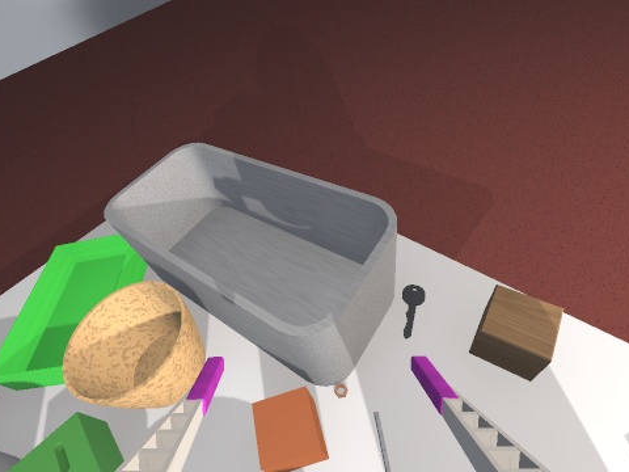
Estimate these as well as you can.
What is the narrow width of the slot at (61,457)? 6 mm
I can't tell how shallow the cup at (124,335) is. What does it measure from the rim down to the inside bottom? 69 mm
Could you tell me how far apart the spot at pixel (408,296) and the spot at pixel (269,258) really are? 148 mm
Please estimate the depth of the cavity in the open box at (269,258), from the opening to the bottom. 94 mm
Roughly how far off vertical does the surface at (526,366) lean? 0°
